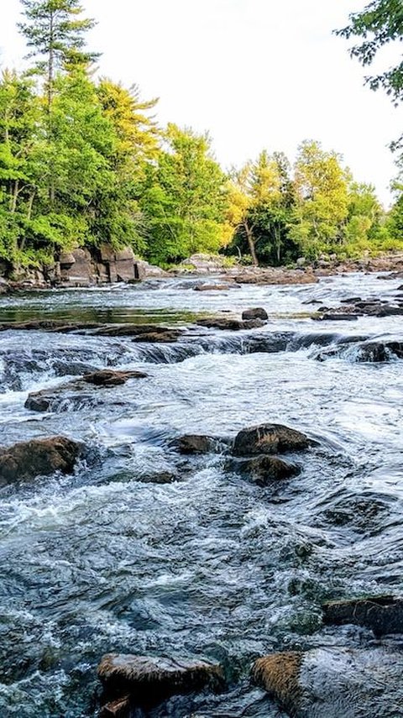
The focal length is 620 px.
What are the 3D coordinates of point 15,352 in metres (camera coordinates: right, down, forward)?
(-2.90, -0.10, 9.69)

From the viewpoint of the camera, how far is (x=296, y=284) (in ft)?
91.4

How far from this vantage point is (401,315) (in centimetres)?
1490

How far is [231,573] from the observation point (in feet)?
11.1

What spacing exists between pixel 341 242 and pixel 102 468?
5820cm

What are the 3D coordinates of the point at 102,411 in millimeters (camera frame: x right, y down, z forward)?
(-1114, 592, 6961)

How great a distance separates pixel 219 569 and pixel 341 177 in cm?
5888

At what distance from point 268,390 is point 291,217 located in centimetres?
4919

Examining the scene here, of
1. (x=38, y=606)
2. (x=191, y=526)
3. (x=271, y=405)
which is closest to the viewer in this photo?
(x=38, y=606)

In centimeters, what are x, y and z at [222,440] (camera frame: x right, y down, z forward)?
(20, 74, 568)

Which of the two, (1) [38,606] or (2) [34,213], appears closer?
(1) [38,606]

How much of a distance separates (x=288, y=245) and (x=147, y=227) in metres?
19.3

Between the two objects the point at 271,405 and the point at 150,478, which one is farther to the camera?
the point at 271,405

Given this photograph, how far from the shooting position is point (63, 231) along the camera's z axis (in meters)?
29.9

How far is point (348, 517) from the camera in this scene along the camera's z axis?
4.09 m

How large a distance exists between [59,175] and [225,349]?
19960 mm

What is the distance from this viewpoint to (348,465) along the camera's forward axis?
16.7ft

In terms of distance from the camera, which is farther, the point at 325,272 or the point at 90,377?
the point at 325,272

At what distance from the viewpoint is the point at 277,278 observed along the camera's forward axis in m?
31.3

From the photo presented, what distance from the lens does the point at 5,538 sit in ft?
12.8

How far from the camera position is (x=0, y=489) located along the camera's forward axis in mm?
4699

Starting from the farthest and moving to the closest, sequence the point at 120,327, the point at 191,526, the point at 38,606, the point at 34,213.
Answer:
the point at 34,213 → the point at 120,327 → the point at 191,526 → the point at 38,606

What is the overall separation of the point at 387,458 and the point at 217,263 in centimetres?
3818
